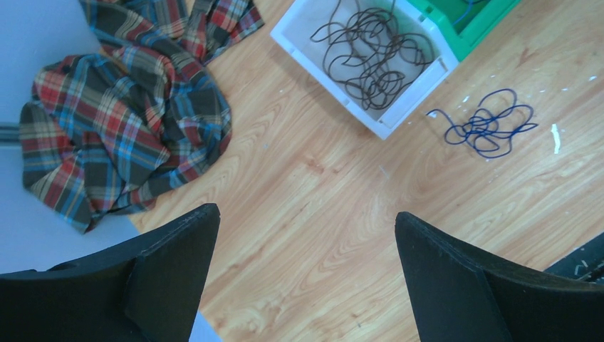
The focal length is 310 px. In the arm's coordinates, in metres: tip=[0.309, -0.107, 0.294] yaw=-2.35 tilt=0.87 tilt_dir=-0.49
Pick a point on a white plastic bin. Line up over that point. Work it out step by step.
White plastic bin: pixel (294, 25)
Spot straight below the gripper: (375, 179)
Gap right in the image ≈ -0.090 m
Gap up in the image ≈ 0.184 m
Image right, in the arm's axes = (cos(yaw), sin(yaw)) = (cos(-2.35), sin(-2.35)) = (-0.703, -0.711)
Image up, in the arm's axes = (-sin(yaw), cos(yaw)) = (0.711, -0.703)
Move = gap right * image right + gap up * image up = -0.090 * (-0.703, -0.711) + 0.184 * (0.711, -0.703) = (0.194, -0.065) m
New position = tip + move = (0.309, -0.107) + (0.194, -0.065) = (0.503, -0.172) m
Distance to move = sqrt(0.194^2 + (-0.065)^2) = 0.205 m
Lined up before moving (within 0.02 m)? 0.205 >= 0.02, so no
